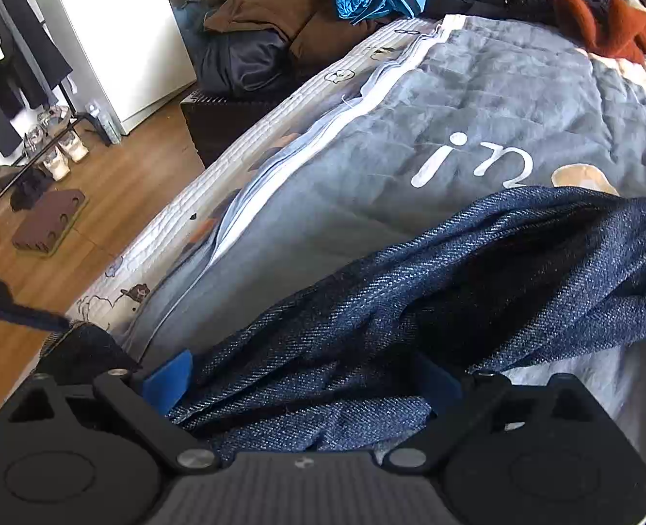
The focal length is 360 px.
The spot at (x=169, y=167) is at a depth of 1082 mm.
The spot at (x=399, y=426) is at a depth of 121 mm.
Looking through the camera, the spot at (x=334, y=430) is about 120 mm away.
Comparing how far the spot at (x=91, y=32) and the spot at (x=536, y=103) are from the camera, the nearer is the spot at (x=536, y=103).
From the lens, the spot at (x=428, y=456) is about 56 mm away.
The distance between the lens and the spot at (x=363, y=357) is 124 mm.
